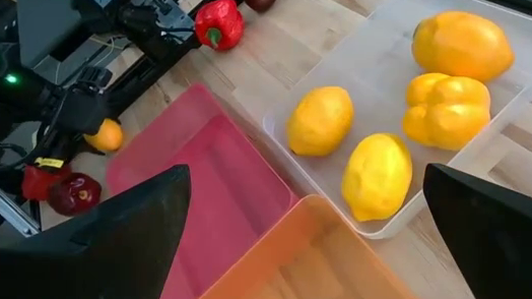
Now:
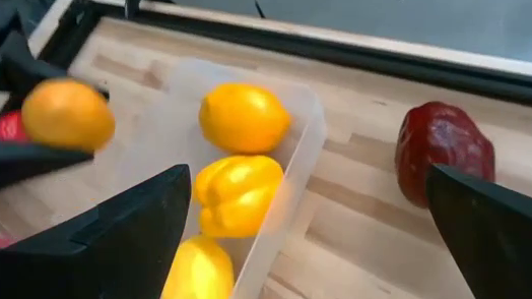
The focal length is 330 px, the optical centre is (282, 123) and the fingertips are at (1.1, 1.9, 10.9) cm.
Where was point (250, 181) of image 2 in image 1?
[471, 96]
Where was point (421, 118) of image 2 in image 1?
out of view
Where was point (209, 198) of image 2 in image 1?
[428, 98]
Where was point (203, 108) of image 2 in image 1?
[421, 28]
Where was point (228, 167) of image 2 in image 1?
[450, 78]
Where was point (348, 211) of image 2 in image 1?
out of view
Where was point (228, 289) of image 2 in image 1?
[409, 185]
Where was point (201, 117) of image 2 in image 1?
[416, 35]
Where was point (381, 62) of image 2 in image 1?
out of view
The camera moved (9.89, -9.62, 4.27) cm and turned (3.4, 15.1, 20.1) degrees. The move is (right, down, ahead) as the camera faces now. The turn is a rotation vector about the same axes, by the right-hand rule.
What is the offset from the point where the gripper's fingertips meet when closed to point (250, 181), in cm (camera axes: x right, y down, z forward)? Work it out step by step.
Same point in image 1: (471, 96)
Lens distortion: small
Without the rotation = (471, 96) rotated by (-3.4, -15.1, -20.1) degrees = (354, 75)
Shift in y = 75 − 181 = -106 px
Pixels from centre = 75 − 123 = -48 px
Depth = (focal length × move down − pixels from centre × move ahead) / shift = (330 × (-9.62) − (-48) × 4.27) / (-106) = (-3174.6 − (-204.96)) / (-106) = -2969.64 / (-106) = 28.0 cm
Right of the camera = (x − centre x) × depth / focal length = (250 − 282) × 28.0 / 330 = -2.7 cm
Down from the camera = (y − centre y) × depth / focal length = (181 − 123) × 28.0 / 330 = 4.9 cm
From the fingertips = (right, down, depth) − fingertips = (-2.7, 4.9, 28.0) − (1.1, 1.9, 10.9) = (-3.8, 3.0, 17.1) cm
Would closing now pinch that exact spot? no
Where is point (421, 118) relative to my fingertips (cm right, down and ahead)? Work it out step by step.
Same point in image 1: out of view, so can't triangulate
Estimated depth ≈ 25.8 cm
Right of the camera = (x − centre x) × depth / focal length = (421 − 282) × 25.8 / 330 = 10.9 cm
Down from the camera = (y − centre y) × depth / focal length = (118 − 123) × 25.8 / 330 = -0.4 cm
From the fingertips = (right, down, depth) − fingertips = (10.9, -0.4, 25.8) − (1.1, 1.9, 10.9) = (9.8, -2.3, 14.9) cm
Would closing now pinch that exact spot? no
